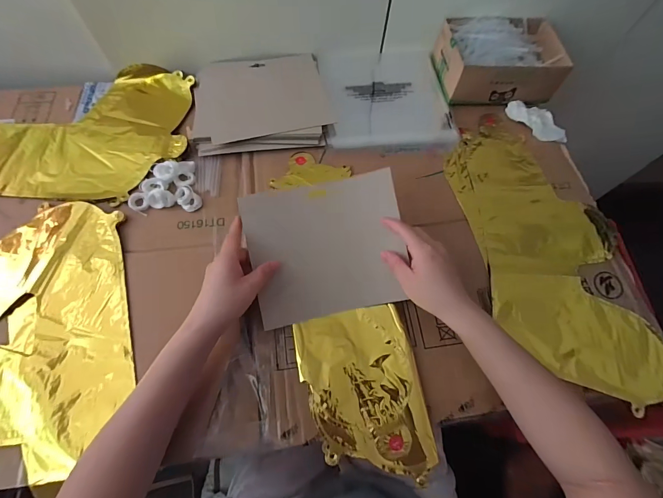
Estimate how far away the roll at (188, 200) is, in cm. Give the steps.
Edge pixels: (177, 188), (198, 209)
Physical span ≈ 4.2 cm
Apparent span = √((198 - 177)² + (209 - 188)²) = 30 px
Focal length ≈ 340 px
Distance from the camera = focal length · physical span / apparent span = 340 · 4.2 / 30 = 47.6 cm
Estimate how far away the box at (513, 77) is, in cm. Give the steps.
Edge pixels: (431, 60), (571, 60)
Physical span ≈ 23.2 cm
Apparent span = 571 - 431 = 140 px
Distance from the camera = focal length · physical span / apparent span = 340 · 23.2 / 140 = 56.3 cm
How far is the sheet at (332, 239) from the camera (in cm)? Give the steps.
Edge pixels: (247, 248), (399, 215)
Physical span ≈ 19.7 cm
Apparent span = √((399 - 247)² + (248 - 215)²) = 156 px
Distance from the camera = focal length · physical span / apparent span = 340 · 19.7 / 156 = 42.9 cm
